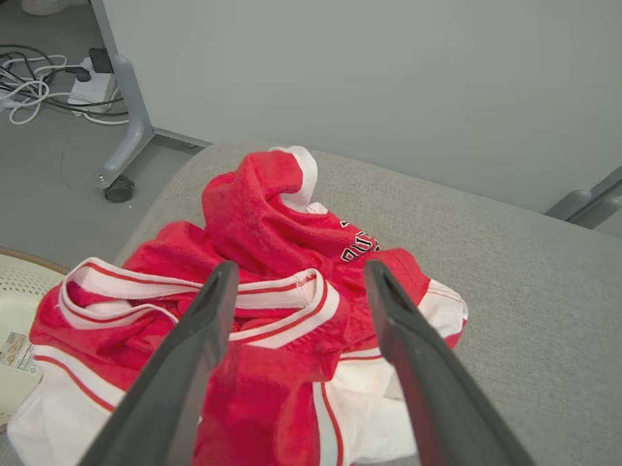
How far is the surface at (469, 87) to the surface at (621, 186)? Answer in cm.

Best guess: 36.4 centimetres.

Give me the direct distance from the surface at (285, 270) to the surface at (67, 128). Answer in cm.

Looks like 84.0 centimetres.

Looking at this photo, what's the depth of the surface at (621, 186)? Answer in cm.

The surface at (621, 186) sits about 56.7 centimetres away.

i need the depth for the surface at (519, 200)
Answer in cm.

The depth is 64.3 centimetres.

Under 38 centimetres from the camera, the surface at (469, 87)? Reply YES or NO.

NO

